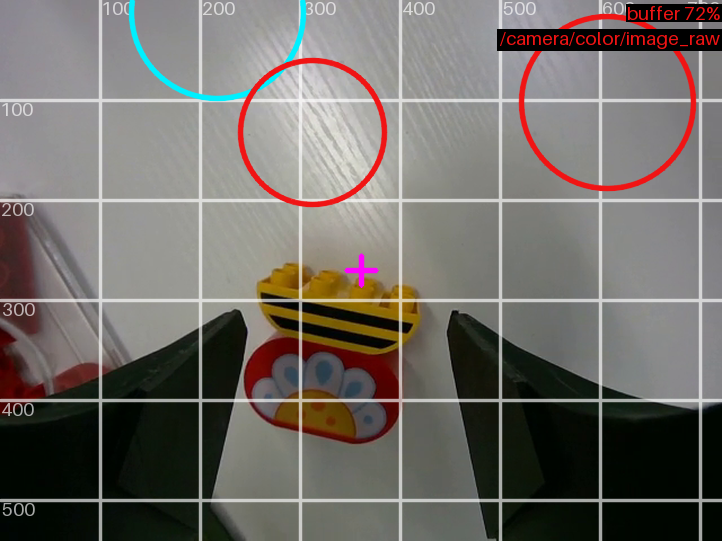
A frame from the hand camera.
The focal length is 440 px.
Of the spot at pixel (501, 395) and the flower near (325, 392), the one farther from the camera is the flower near (325, 392).
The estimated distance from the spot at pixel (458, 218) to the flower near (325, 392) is 90 millimetres.
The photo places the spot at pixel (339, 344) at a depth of 169 millimetres.
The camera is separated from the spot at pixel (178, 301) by 207 millimetres.
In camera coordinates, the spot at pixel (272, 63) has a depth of 185 millimetres.
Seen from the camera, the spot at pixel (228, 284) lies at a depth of 203 millimetres.
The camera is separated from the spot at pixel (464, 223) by 186 millimetres.
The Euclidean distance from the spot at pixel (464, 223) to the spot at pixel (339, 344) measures 73 millimetres.
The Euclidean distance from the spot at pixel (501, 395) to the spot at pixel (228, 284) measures 143 millimetres.
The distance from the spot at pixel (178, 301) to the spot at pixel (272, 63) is 115 millimetres.
